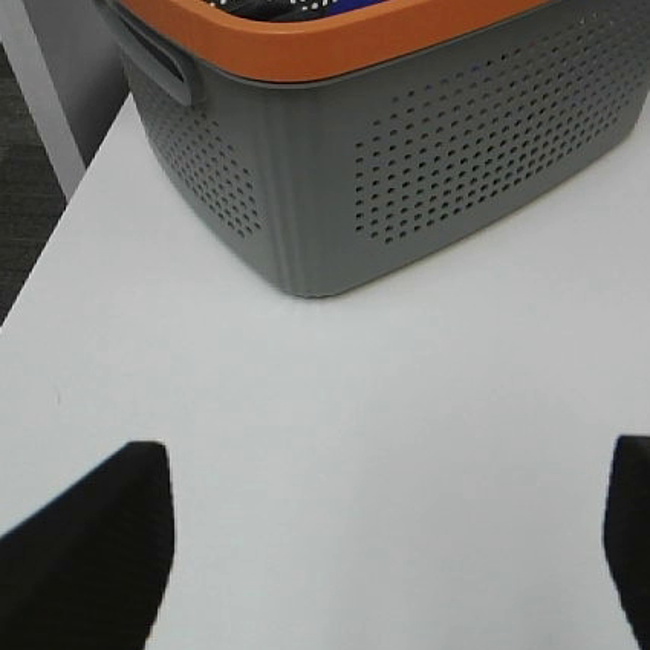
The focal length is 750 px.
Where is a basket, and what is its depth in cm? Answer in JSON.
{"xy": [344, 144], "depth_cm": 38.3}
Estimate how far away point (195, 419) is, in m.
0.42
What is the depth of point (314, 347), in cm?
45.5
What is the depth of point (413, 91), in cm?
38.4
